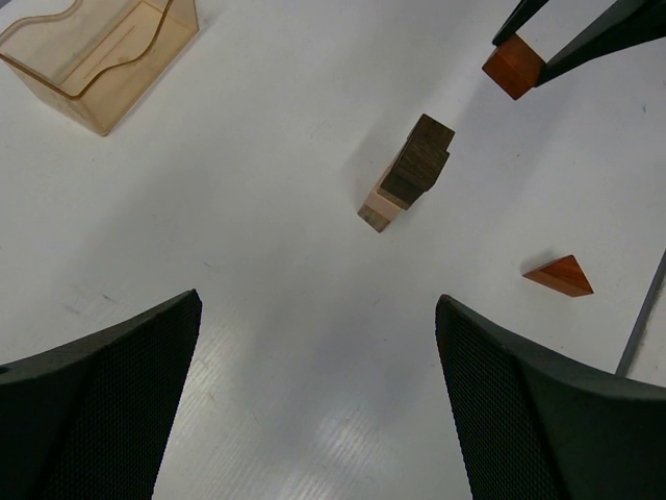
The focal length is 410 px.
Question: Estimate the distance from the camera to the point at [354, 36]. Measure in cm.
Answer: 44.8 centimetres

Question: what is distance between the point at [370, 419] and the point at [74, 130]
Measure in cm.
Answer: 37.4 centimetres

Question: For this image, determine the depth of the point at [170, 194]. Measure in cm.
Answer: 37.2 centimetres

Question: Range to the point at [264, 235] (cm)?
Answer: 37.7 centimetres

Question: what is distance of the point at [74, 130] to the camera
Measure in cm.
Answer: 37.1 centimetres

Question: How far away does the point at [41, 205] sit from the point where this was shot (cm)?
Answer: 35.0 centimetres

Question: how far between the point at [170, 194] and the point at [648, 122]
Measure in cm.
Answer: 55.5 centimetres

